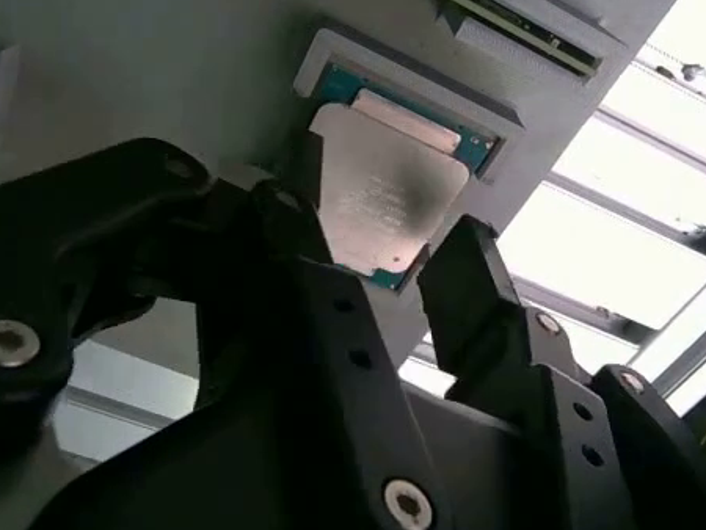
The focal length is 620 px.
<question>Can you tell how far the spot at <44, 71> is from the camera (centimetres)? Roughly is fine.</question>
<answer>16 centimetres</answer>
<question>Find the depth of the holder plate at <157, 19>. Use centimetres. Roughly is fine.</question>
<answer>15 centimetres</answer>
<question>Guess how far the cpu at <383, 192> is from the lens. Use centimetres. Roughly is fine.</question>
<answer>16 centimetres</answer>
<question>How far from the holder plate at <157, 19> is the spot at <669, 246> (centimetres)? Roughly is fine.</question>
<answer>16 centimetres</answer>
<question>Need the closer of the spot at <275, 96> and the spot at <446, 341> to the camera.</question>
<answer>the spot at <446, 341></answer>
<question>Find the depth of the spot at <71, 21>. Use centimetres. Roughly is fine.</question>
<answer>15 centimetres</answer>
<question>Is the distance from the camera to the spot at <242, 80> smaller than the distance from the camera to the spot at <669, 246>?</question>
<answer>yes</answer>
